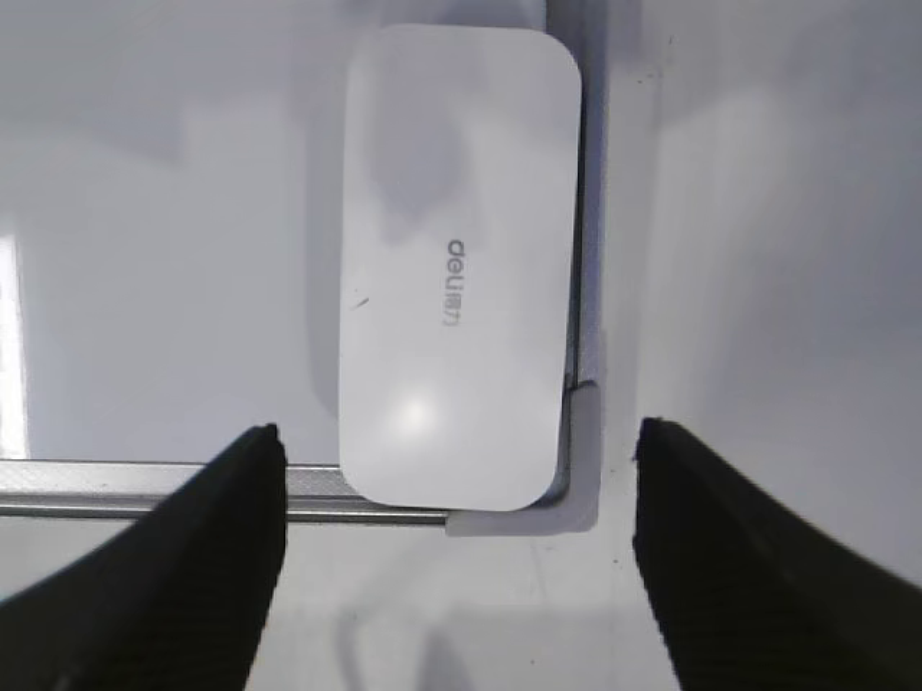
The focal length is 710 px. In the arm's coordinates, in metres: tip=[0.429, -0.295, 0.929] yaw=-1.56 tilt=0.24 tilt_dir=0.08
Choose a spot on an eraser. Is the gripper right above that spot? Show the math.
Eraser: at (458, 267)
Going straight down, the gripper lands at: (456, 366)
Error right in the image: about 0.000 m
Error up in the image: about 0.027 m
Image right, in the arm's axes = (cos(yaw), sin(yaw)) = (cos(-1.56), sin(-1.56)) = (0.011, -1.000)
Image up, in the arm's axes = (-sin(yaw), cos(yaw)) = (1.000, 0.011)
Move = error right * image right + error up * image up = 0.000 * (0.011, -1.000) + 0.027 * (1.000, 0.011) = (0.027, 0.000) m
Target = tip + move = (0.429, -0.295) + (0.027, 0.000) = (0.456, -0.295) m
Length of the move = sqrt(0.027^2 + 0.000^2) = 0.027 m
Lined up (within 0.02 m)? 0.027 >= 0.02, so no
